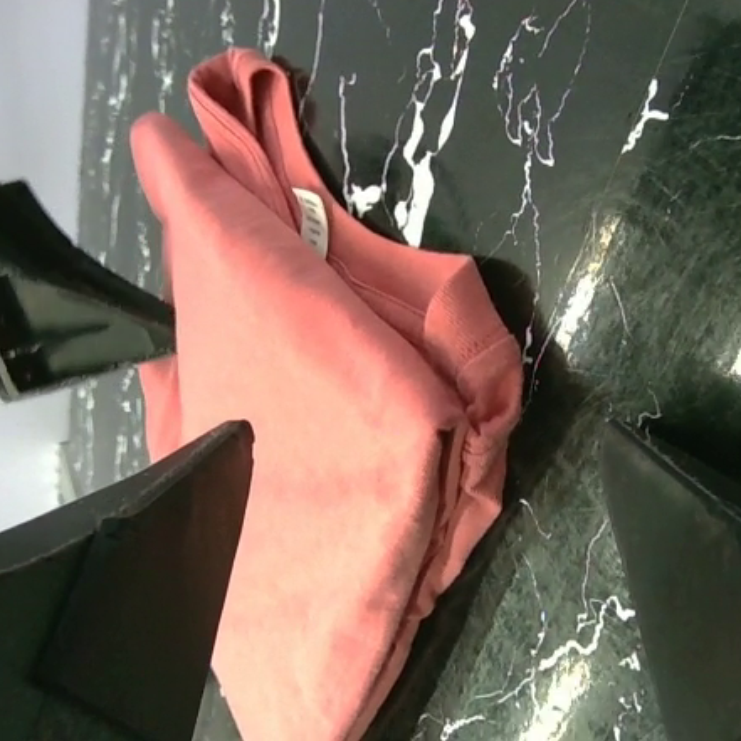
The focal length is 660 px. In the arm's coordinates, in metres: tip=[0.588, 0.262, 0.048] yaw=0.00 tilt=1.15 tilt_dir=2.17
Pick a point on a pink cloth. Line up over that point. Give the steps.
Pink cloth: pixel (368, 358)
Where the gripper would land: (486, 426)
Gap right in the image ≈ -0.033 m
Gap up in the image ≈ 0.017 m
Image right, in the arm's axes = (cos(yaw), sin(yaw)) = (cos(0.00), sin(0.00)) = (1.000, 0.000)
Image up, in the arm's axes = (-sin(yaw), cos(yaw)) = (0.000, 1.000)
Move = gap right × image right + gap up × image up = -0.033 × (1.000, 0.000) + 0.017 × (0.000, 1.000) = (-0.033, 0.017) m
New position = tip + move = (0.588, 0.262) + (-0.033, 0.017) = (0.555, 0.279) m
Distance to move = √((-0.033)² + 0.017²) = 0.037 m
Already lined up (within 0.02 m)? 0.037 ≥ 0.02, so no
